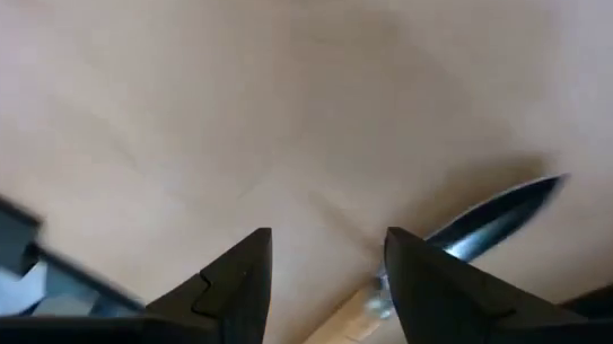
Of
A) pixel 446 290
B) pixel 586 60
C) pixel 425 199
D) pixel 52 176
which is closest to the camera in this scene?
pixel 446 290

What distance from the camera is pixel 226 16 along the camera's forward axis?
116 millimetres

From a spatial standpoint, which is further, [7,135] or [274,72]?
[7,135]

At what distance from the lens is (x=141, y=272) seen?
20.0cm

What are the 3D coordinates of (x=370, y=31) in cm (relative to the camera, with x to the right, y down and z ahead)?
(1.9, -4.3, 11.3)

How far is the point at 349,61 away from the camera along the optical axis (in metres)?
0.12

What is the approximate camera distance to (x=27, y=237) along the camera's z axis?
0.19 m

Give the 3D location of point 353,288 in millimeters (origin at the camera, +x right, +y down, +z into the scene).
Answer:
(23, 57, 181)

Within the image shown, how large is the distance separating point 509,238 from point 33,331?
15.9 cm

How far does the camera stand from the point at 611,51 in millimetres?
107

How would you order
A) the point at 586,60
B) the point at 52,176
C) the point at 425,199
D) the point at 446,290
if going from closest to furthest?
the point at 446,290, the point at 586,60, the point at 425,199, the point at 52,176

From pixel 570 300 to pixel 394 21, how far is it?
0.14m

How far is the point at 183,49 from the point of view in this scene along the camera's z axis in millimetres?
124

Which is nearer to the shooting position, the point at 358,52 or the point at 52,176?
the point at 358,52

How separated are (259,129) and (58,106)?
8.4 centimetres

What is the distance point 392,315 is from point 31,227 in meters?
0.19

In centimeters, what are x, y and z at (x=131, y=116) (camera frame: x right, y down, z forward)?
(-6.9, -2.2, 14.2)

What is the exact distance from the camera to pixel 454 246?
0.15m

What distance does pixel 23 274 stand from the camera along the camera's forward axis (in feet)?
0.70

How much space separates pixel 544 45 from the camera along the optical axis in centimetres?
10.8

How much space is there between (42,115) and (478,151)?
6.76 inches

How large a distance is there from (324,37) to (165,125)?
0.07 meters

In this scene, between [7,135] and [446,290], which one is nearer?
[446,290]
